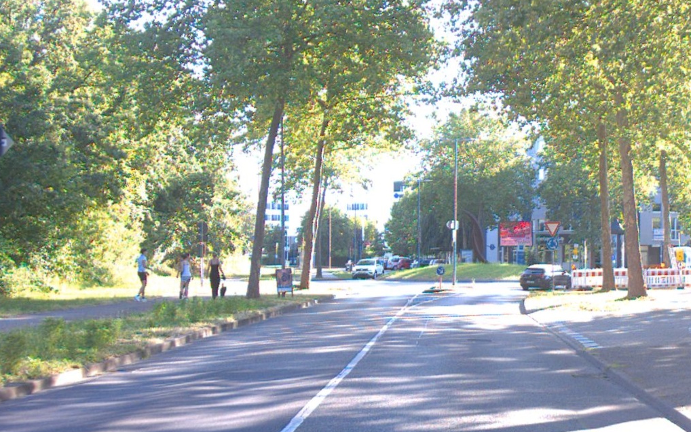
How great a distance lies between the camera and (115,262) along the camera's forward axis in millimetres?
62559

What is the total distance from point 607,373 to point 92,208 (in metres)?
47.5

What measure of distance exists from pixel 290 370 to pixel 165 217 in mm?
65791

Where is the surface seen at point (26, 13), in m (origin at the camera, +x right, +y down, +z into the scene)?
(-15.46, -9.44, 56.43)

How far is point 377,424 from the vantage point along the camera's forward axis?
9.97 meters

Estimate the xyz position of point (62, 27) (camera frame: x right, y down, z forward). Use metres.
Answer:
(-14.14, -9.02, 57.76)

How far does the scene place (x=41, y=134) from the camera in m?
46.4

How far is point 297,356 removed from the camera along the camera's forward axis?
17.7 m

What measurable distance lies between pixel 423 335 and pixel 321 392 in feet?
33.5

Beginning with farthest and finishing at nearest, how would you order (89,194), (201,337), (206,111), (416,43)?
(89,194) → (206,111) → (416,43) → (201,337)

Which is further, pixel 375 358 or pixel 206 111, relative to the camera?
pixel 206 111

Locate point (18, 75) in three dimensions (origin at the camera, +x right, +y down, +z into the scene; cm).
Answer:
(-1317, -542, 4676)

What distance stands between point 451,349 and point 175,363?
15.8ft

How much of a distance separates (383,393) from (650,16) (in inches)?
537

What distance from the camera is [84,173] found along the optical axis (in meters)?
55.8

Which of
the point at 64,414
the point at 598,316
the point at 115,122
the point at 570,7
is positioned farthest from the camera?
the point at 115,122

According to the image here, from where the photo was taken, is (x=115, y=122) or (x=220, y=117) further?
(x=115, y=122)

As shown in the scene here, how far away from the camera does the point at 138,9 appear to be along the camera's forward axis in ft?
118

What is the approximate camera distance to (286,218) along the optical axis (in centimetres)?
4354

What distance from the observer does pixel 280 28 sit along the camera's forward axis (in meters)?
35.4

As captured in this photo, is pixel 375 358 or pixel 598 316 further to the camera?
pixel 598 316

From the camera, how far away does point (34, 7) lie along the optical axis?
61.4 metres

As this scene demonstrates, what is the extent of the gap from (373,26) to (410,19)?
3.93 metres
